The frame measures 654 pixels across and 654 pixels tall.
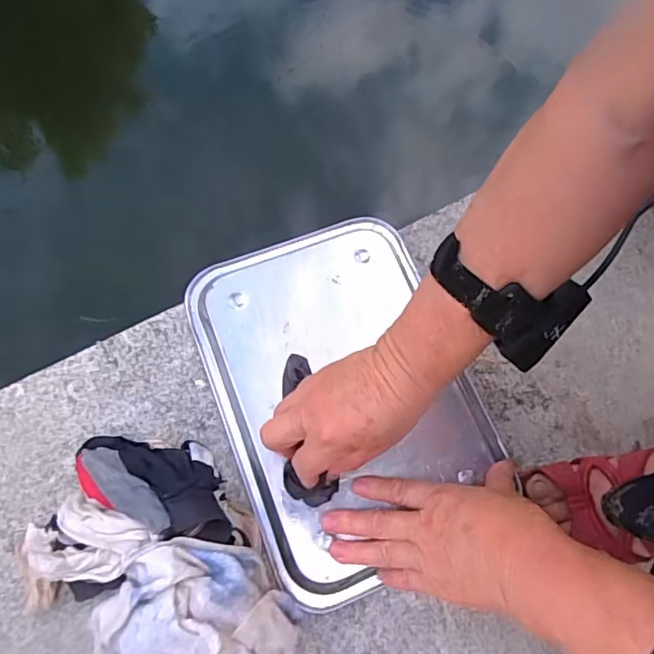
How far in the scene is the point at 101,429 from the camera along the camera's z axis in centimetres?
45.6

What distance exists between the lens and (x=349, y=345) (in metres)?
0.464

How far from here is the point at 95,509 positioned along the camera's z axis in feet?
1.289

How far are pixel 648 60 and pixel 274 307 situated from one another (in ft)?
1.076

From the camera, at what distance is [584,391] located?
55.9 centimetres

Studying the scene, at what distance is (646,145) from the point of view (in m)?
0.261

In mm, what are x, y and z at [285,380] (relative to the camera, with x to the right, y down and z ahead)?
(-35, 46, 447)

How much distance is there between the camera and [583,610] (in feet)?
0.974

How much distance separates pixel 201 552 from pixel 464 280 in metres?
0.265

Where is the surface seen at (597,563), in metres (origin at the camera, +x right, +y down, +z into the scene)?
(0.159, 0.139, 0.306)

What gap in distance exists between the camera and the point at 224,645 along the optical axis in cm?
34.1

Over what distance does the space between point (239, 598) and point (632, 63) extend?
38.8 cm

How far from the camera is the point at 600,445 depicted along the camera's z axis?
0.540 m

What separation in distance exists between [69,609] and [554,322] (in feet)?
1.396

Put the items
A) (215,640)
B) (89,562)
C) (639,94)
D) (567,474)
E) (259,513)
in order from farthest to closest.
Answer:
(567,474)
(259,513)
(89,562)
(215,640)
(639,94)

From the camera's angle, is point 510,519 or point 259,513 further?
point 259,513

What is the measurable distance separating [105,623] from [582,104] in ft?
1.429

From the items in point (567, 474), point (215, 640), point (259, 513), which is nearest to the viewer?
point (215, 640)

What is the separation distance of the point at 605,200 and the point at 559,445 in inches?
13.15

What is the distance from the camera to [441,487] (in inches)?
15.10

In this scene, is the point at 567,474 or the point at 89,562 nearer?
the point at 89,562

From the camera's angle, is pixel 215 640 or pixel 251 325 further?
pixel 251 325

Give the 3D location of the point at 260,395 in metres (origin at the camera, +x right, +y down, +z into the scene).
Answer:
(-0.056, 0.058, 0.445)
